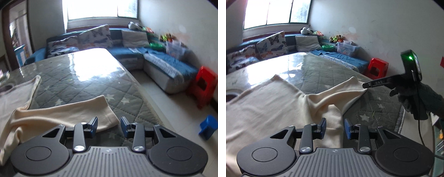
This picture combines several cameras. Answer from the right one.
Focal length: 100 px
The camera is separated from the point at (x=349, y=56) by one hundred ninety-seven centimetres.
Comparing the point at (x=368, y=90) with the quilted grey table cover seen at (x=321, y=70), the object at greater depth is the quilted grey table cover seen at (x=321, y=70).
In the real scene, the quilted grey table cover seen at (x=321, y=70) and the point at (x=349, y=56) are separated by one hundred seventy-three centimetres, point to point.
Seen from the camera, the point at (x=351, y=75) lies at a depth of forty-four centimetres.
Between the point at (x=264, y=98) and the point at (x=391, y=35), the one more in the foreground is the point at (x=264, y=98).
